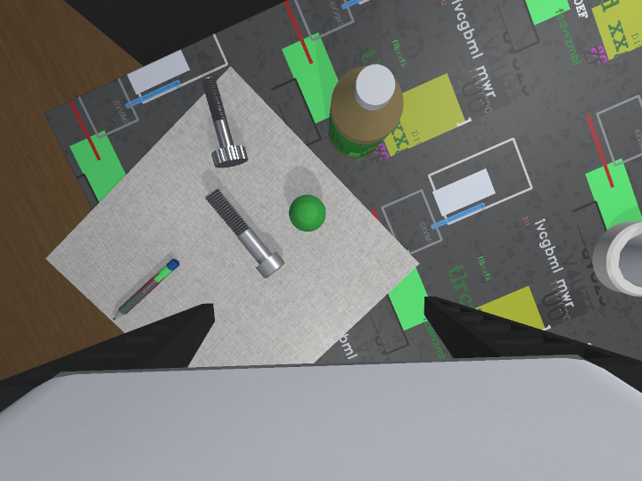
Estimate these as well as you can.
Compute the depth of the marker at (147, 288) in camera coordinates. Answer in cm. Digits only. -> 38.4
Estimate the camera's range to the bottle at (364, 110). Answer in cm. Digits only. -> 26.1
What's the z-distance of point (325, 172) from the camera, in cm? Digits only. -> 38.4
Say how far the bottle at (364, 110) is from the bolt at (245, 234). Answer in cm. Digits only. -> 18.9
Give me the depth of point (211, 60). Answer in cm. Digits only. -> 37.4
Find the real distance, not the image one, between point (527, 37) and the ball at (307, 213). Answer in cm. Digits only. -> 33.2
